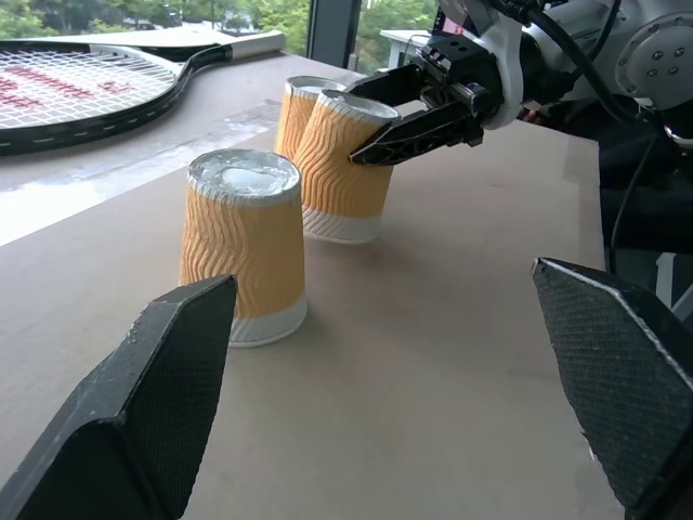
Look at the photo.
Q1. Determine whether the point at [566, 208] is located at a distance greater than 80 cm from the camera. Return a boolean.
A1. false

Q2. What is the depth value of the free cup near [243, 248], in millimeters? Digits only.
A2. 198

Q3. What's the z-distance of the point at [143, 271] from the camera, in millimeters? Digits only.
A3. 252

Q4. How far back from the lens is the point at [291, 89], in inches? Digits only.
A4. 12.5

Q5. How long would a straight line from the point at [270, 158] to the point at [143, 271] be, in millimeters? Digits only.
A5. 106

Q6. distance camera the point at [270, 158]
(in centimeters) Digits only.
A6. 21.8

